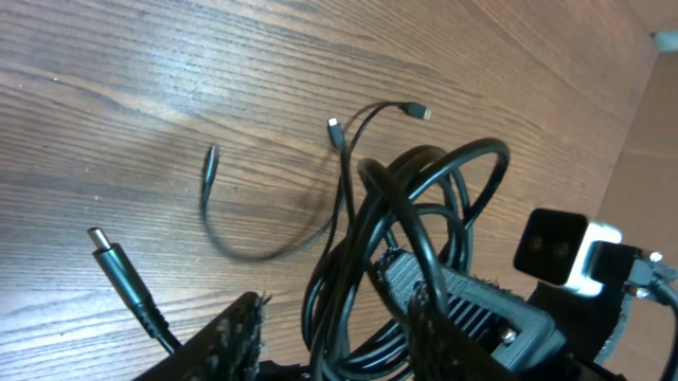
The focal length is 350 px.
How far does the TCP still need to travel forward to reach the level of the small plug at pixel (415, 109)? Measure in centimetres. Around 33.8 cm to go.
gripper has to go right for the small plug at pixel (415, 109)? yes
